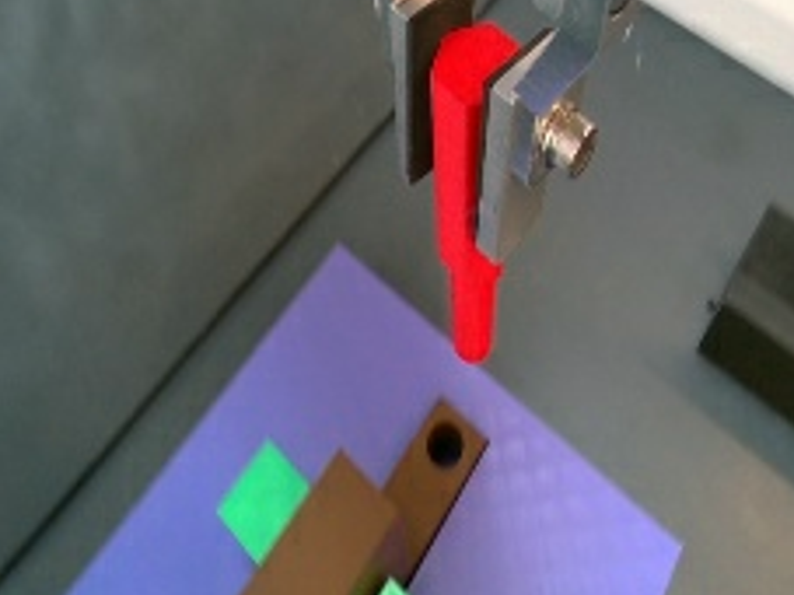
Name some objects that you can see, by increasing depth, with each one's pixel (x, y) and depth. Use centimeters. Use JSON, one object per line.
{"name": "green block", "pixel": [260, 505], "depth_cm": 22.6}
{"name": "brown wooden block", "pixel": [428, 481], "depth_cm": 27.4}

